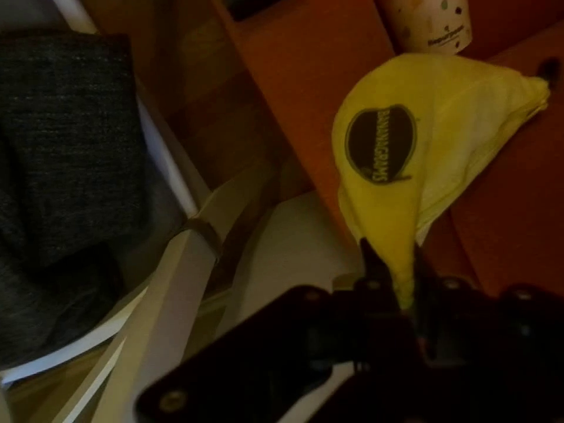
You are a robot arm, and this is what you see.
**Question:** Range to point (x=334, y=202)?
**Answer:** 29.8 cm

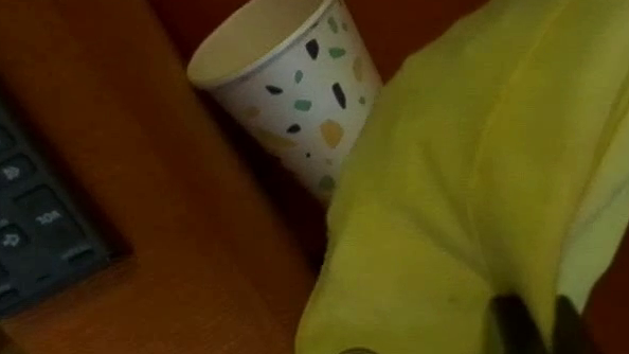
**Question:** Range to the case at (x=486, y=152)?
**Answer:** 16.0 cm

